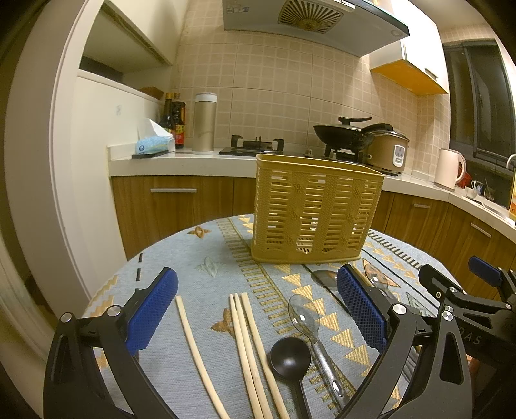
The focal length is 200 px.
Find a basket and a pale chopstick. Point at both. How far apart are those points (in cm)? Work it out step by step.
Basket: at (314, 208), depth ≈ 25.1 cm
Pale chopstick: at (201, 368), depth ≈ 12.6 cm
Gap across the image ≈ 18.5 cm
Depth gap = 25.1 - 12.6 = 12.5 cm
Distance = √(gap across the image² + depth gap²) = √(18.5² + 12.5²) = 22.3 cm
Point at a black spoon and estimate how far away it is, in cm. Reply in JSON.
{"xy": [289, 357], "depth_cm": 13.4}
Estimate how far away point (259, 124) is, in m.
1.027
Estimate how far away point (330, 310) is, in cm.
20.1
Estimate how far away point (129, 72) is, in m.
0.766
